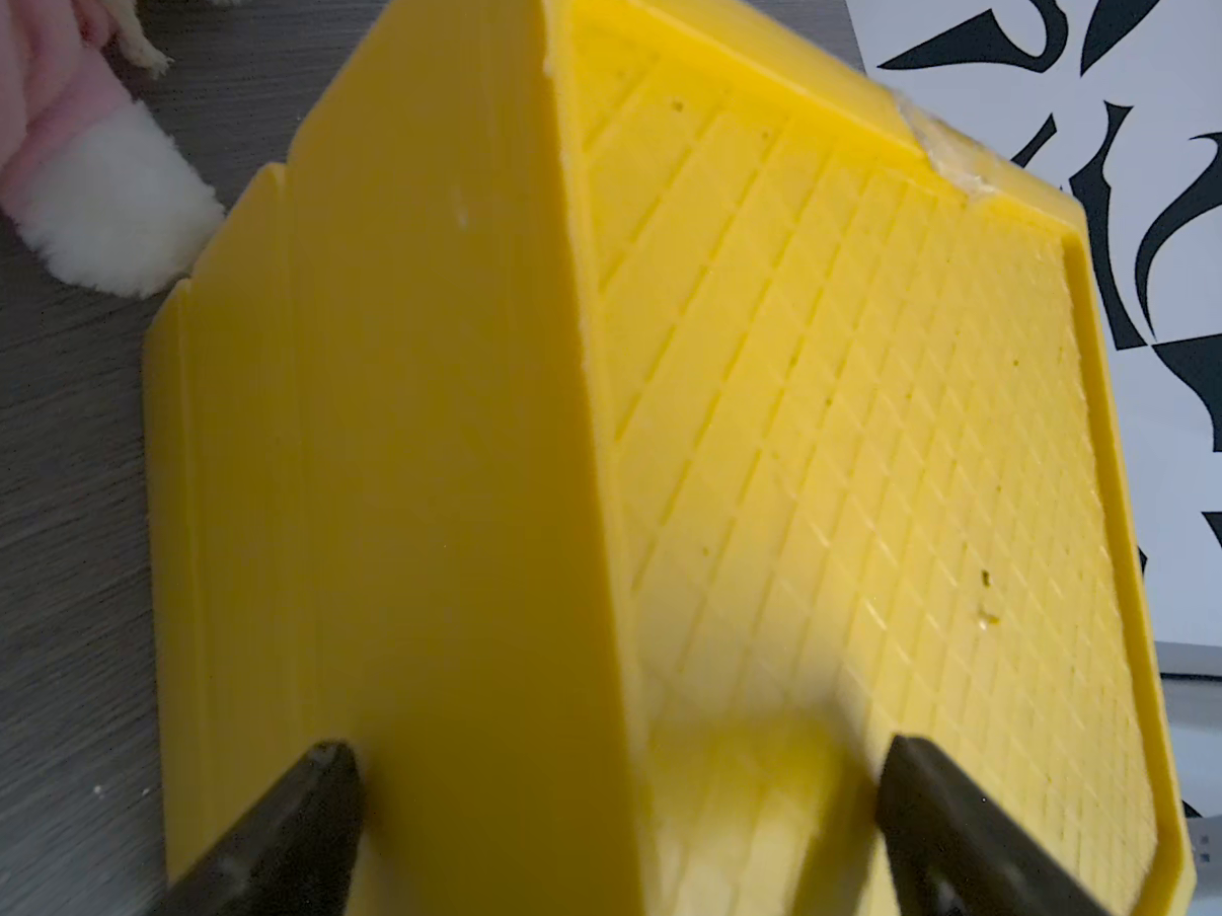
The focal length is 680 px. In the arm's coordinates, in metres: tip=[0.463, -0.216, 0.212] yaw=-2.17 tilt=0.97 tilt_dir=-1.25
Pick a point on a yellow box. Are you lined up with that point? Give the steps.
Yellow box: pixel (639, 473)
Going straight down, the gripper lands at: (608, 781)
Error right in the picture ≈ -0.016 m (measured in the arm's xy plane; from this camera angle, the point appears right of the landing spot)
Error up in the picture ≈ 0.036 m
Picture right, in the arm's axes = (cos(yaw), sin(yaw)) = (cos(-2.17), sin(-2.17)) = (-0.564, -0.826)
Picture up, in the arm's axes = (-sin(yaw), cos(yaw)) = (0.826, -0.564)
Move = error right · picture right + error up · picture up = -0.016 · (-0.564, -0.826) + 0.036 · (0.826, -0.564) = (0.039, -0.007) m
Target = tip + move = (0.463, -0.216) + (0.039, -0.007) = (0.502, -0.223) m
Distance to move = √(0.039² + (-0.007)²) = 0.040 m
Lined up (within 0.02 m)? 0.040 ≥ 0.02, so no
